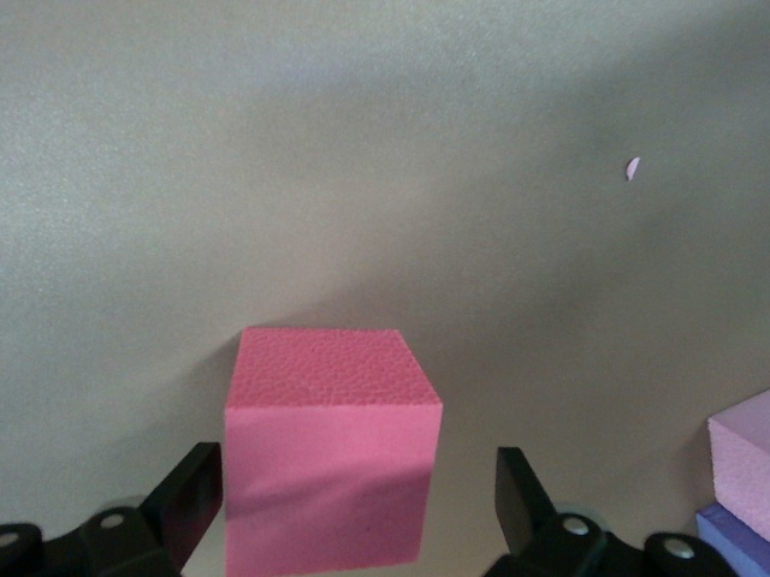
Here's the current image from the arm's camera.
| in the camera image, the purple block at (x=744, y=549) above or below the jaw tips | below |
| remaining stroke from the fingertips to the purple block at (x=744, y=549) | 2.7 in |
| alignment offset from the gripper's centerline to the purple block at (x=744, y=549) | right 7.6 in, then down 3.0 in |
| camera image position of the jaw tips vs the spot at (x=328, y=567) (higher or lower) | higher |
